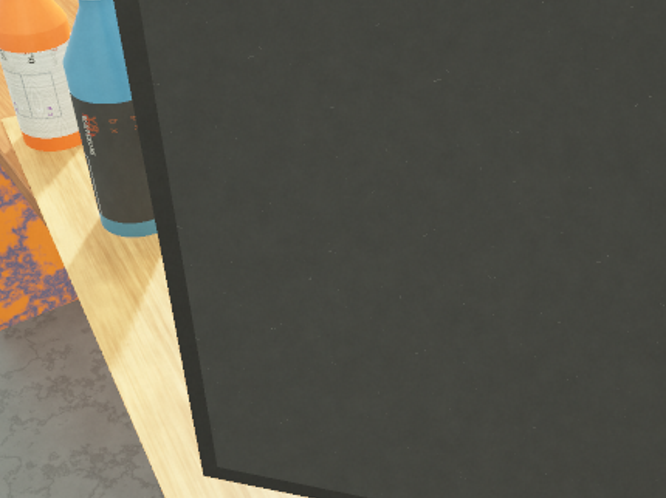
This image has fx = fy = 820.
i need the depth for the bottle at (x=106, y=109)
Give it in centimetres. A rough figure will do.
64

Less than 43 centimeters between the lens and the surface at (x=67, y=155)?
no

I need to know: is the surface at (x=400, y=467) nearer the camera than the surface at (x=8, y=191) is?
yes

